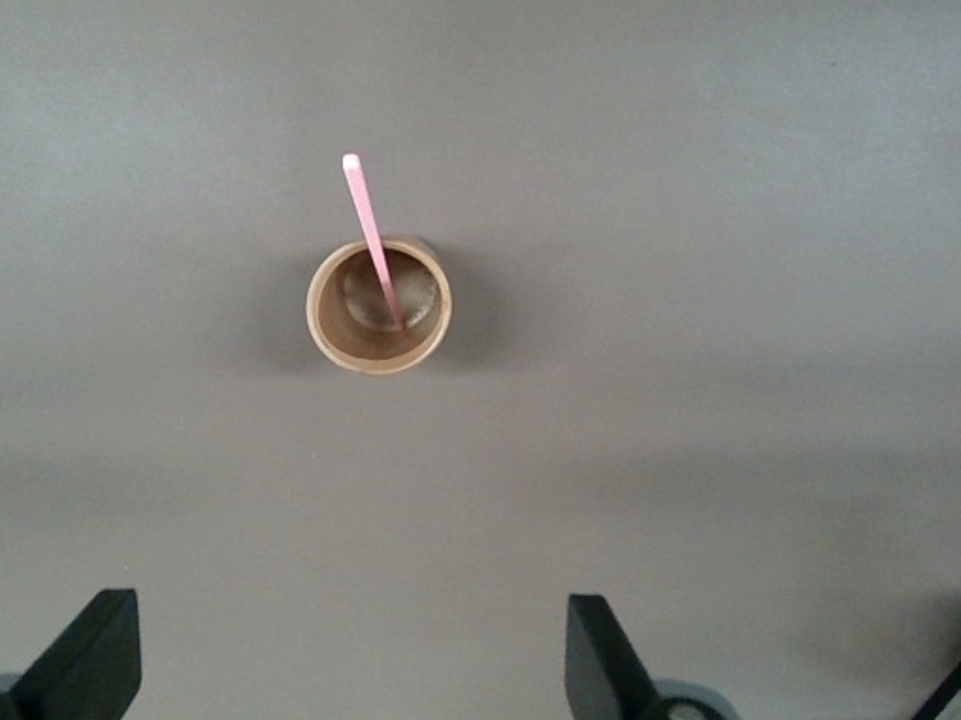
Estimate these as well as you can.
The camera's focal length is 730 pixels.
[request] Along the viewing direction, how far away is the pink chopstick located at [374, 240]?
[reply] About 15.3 inches.
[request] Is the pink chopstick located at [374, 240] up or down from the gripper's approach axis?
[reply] Up.
